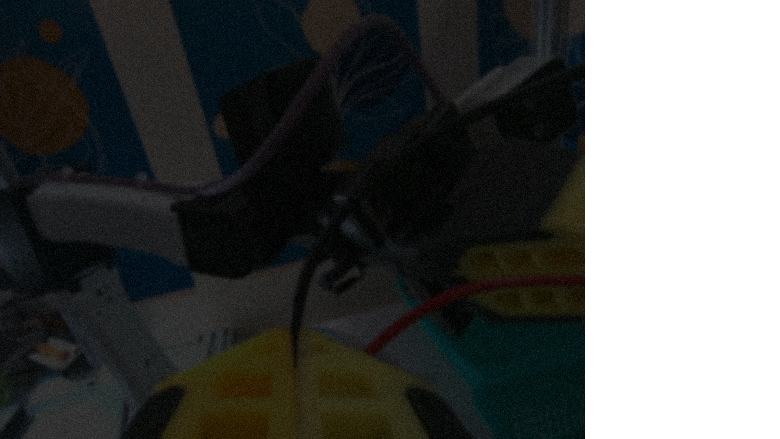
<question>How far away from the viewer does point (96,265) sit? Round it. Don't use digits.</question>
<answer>Forty centimetres.</answer>
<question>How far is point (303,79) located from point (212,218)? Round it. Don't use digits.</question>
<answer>Eleven centimetres.</answer>
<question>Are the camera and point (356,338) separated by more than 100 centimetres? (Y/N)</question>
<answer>N.</answer>
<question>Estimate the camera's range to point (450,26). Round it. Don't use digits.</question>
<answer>Sixty-four centimetres.</answer>
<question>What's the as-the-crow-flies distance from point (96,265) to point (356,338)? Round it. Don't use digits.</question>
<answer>Forty-nine centimetres.</answer>
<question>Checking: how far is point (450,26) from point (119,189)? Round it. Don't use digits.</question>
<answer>Sixty-three centimetres.</answer>
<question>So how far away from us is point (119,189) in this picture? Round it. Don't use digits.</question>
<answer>Thirty-two centimetres.</answer>
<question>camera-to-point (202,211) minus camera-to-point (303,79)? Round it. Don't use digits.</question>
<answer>Five centimetres.</answer>
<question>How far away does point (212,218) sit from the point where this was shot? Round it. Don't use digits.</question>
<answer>Twenty-five centimetres.</answer>
